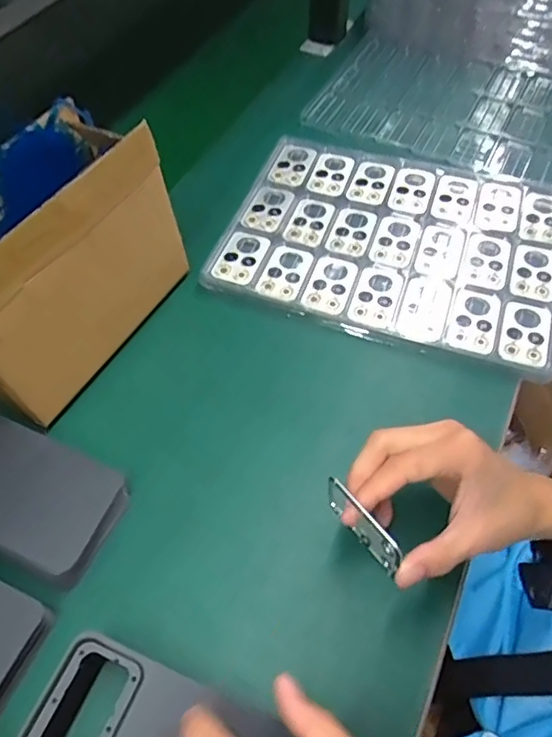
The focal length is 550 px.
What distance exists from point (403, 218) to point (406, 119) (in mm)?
156

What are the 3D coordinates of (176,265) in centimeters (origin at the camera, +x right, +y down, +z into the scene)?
(-8.8, -9.1, 48.8)

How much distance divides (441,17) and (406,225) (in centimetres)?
32.3

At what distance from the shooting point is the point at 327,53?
2.356ft

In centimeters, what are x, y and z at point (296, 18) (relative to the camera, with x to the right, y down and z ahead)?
(2.9, -47.3, 73.8)

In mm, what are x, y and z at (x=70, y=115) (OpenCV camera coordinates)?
(-153, -190, 415)

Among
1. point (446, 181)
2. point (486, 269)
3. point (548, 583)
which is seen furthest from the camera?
point (446, 181)

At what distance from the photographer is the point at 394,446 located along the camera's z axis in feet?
1.085

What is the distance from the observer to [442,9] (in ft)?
2.139

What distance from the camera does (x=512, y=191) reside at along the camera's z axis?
21.37 inches

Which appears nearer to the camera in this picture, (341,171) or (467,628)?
(467,628)

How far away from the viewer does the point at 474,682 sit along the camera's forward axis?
477 mm

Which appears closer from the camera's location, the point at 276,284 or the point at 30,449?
the point at 30,449

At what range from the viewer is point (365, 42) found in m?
0.760

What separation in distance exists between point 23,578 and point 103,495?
72mm

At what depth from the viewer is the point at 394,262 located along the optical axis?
50.8cm

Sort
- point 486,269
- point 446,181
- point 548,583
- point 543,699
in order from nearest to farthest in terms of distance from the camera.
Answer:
point 548,583 → point 543,699 → point 486,269 → point 446,181

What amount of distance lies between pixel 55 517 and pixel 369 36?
2.382 ft

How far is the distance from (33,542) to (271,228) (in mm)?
340

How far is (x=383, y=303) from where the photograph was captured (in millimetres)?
482

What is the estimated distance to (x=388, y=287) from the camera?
49.7cm

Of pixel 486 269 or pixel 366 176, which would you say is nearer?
pixel 486 269

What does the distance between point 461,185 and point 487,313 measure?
0.535 ft
